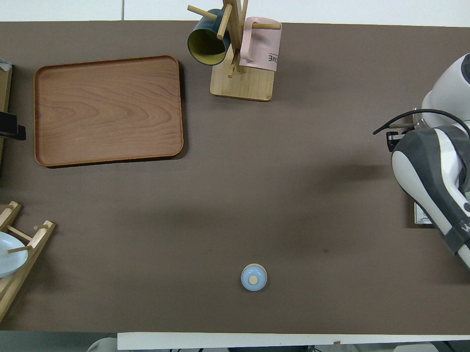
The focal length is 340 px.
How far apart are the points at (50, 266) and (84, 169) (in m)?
0.25
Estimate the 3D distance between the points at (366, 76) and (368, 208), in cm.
34.6
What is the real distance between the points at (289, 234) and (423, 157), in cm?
46.4
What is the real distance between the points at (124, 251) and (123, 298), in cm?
11.4
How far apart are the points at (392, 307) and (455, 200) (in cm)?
52.2
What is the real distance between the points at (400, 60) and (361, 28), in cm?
13.3
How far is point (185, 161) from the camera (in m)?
0.85
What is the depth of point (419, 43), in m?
0.89
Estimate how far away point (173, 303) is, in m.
0.82
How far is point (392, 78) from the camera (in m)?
0.88
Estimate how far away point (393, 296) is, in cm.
82.9
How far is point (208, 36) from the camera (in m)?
0.75
